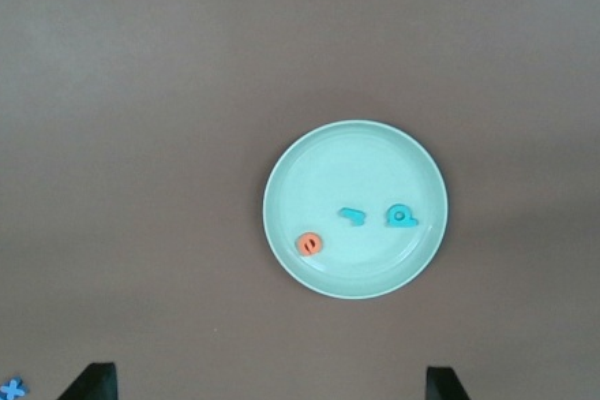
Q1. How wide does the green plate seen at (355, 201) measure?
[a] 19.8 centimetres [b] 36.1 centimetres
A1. [a]

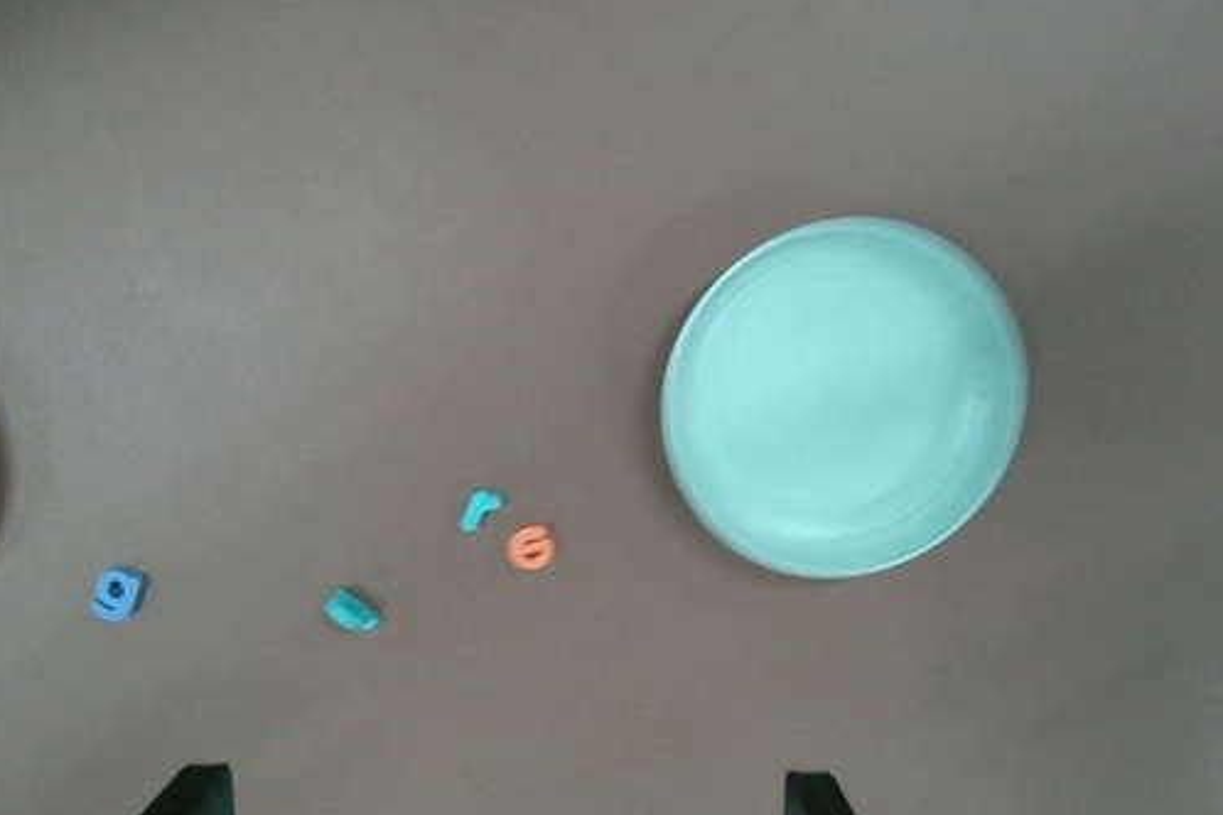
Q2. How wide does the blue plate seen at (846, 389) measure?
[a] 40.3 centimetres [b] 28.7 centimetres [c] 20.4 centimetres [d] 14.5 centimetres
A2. [c]

